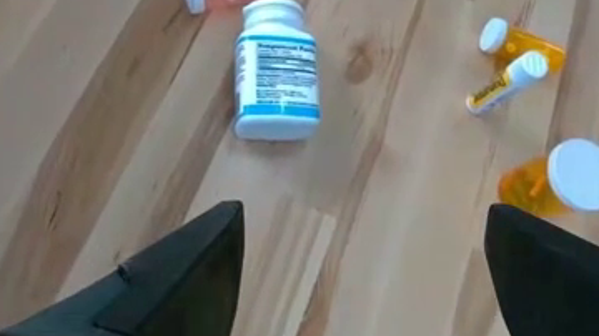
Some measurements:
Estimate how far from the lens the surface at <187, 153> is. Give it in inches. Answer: 13.2 in
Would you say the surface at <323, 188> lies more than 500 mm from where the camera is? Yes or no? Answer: no
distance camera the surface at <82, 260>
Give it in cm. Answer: 30.6 cm
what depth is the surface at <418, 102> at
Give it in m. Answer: 0.382 m
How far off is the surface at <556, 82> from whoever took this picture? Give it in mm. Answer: 415 mm
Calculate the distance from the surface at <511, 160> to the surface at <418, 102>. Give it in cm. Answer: 8.1 cm
